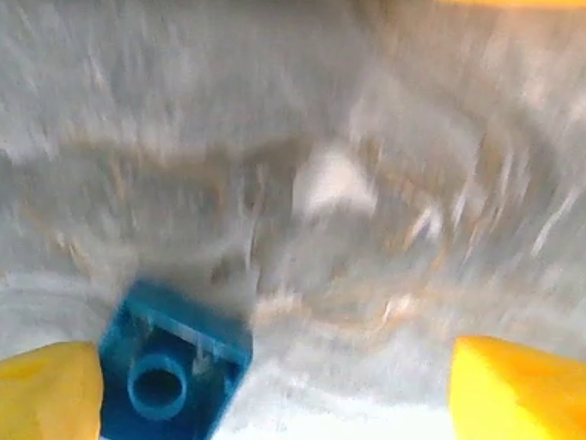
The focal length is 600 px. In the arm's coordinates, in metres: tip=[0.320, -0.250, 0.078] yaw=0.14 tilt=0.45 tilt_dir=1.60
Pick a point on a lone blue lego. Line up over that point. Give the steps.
Lone blue lego: at (172, 376)
Where the gripper would land: (259, 282)
Gap right in the picture ≈ -0.021 m
Gap up in the picture ≈ -0.017 m
Picture right, in the arm's axes = (cos(yaw), sin(yaw)) = (cos(0.14), sin(0.14)) = (0.990, 0.140)
Picture up, in the arm's axes = (-sin(yaw), cos(yaw)) = (-0.140, 0.990)
Move = gap right * picture right + gap up * picture up = -0.021 * (0.990, 0.140) + (-0.017) * (-0.140, 0.990) = (-0.018, -0.020) m
Target = tip + move = (0.320, -0.250) + (-0.018, -0.020) = (0.302, -0.270) m
Distance to move = sqrt((-0.018)^2 + (-0.020)^2) = 0.027 m
Already lined up (within 0.02 m)? 0.027 >= 0.02, so no
